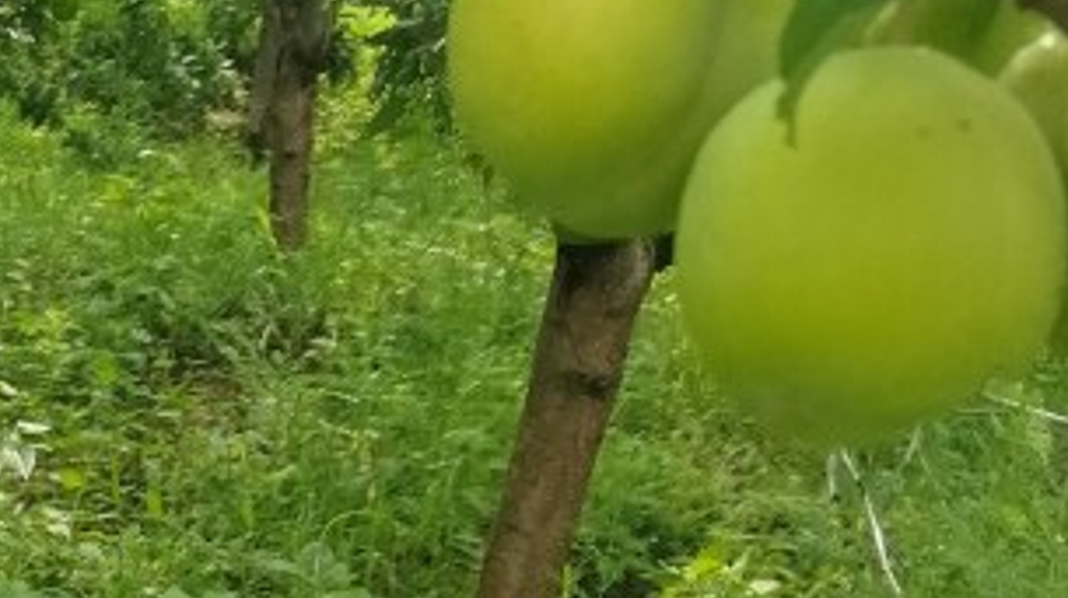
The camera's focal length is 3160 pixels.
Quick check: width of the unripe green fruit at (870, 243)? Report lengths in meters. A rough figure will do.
roughly 0.05m

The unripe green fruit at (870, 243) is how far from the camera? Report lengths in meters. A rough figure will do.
Estimated at 0.42m.

